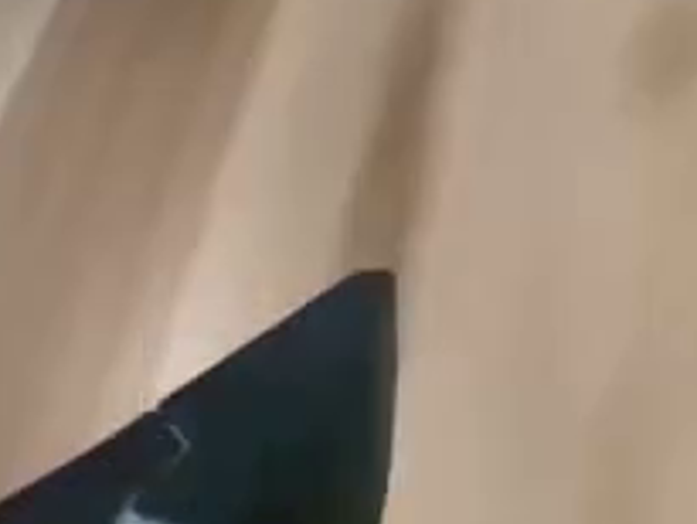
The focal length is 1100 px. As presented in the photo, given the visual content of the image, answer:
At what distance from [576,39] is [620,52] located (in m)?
0.01

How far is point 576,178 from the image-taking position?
0.920ft

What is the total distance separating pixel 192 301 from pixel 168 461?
0.17 m

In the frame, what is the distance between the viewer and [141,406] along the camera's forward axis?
221mm

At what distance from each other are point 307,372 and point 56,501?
2.2 centimetres

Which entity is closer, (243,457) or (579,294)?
(243,457)

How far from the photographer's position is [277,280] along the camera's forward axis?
0.791ft

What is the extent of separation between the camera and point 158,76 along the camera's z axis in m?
0.25

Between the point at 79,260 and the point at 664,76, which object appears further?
the point at 664,76

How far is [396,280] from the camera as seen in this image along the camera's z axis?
9.86 inches

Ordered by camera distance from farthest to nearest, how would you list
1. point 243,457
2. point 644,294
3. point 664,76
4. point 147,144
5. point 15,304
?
1. point 664,76
2. point 644,294
3. point 147,144
4. point 15,304
5. point 243,457

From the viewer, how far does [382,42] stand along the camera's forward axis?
0.28 metres

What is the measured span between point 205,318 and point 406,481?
5.2 centimetres

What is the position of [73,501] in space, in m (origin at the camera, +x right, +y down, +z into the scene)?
(-0.015, 0.013, 0.066)

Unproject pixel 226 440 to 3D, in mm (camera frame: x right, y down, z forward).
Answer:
(-7, 11, 72)

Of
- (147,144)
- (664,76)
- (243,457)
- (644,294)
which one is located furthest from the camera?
(664,76)

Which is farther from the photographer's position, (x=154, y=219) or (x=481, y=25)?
(x=481, y=25)

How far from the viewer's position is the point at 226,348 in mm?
231

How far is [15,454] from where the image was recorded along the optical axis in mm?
210

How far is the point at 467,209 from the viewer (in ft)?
0.87

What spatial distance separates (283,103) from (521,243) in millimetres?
66

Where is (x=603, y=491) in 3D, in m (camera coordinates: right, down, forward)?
(0.056, 0.050, 0.243)

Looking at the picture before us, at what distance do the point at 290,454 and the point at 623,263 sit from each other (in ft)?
0.70
